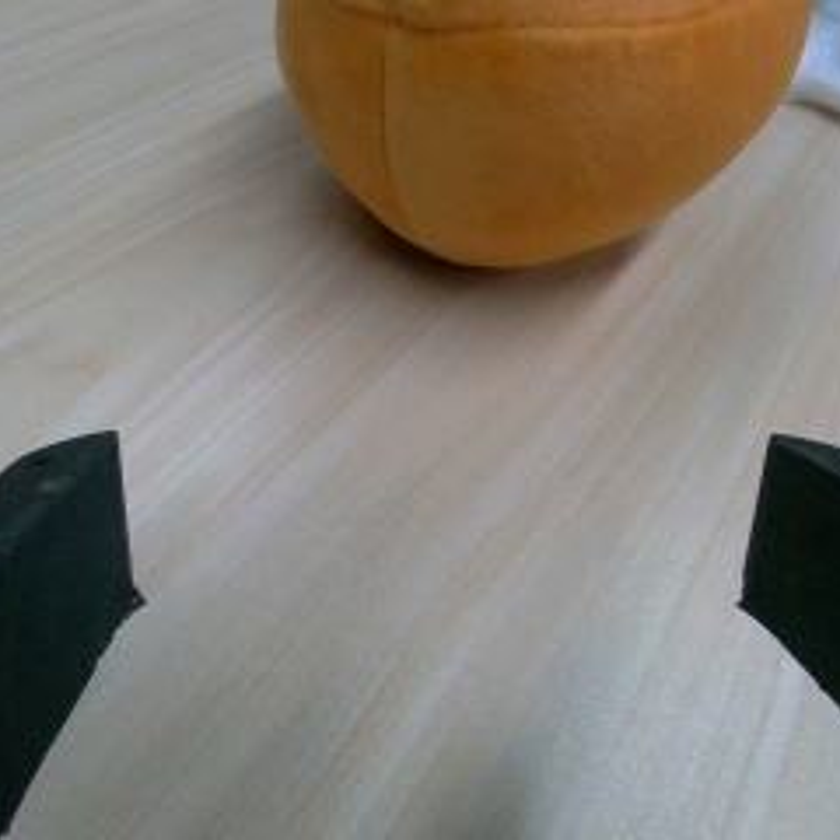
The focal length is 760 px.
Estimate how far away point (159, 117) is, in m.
0.244
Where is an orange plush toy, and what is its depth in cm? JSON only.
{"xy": [523, 124], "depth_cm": 14.9}
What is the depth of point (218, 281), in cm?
19.9
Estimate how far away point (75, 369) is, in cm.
17.6
